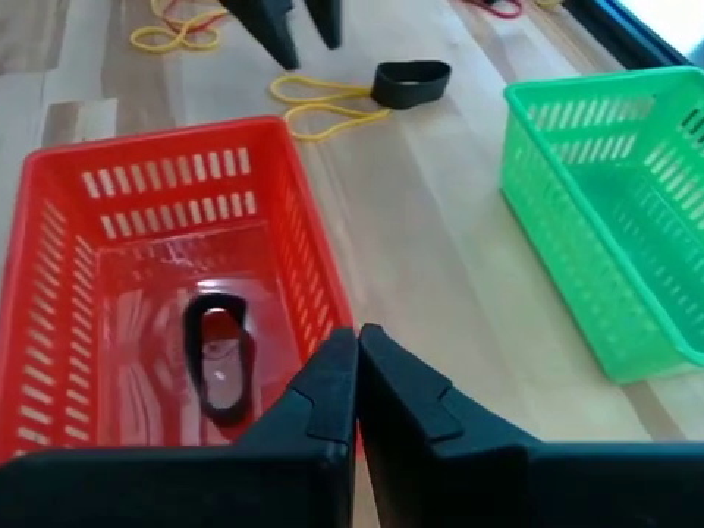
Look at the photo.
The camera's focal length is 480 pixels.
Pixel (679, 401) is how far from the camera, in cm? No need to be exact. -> 21 centimeters
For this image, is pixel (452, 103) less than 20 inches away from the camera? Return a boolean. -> True
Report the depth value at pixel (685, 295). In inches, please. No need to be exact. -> 10 inches
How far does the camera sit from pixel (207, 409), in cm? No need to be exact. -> 18 centimeters
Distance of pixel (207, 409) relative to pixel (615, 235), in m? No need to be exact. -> 0.23 meters
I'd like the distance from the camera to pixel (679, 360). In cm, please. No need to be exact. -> 17 centimeters
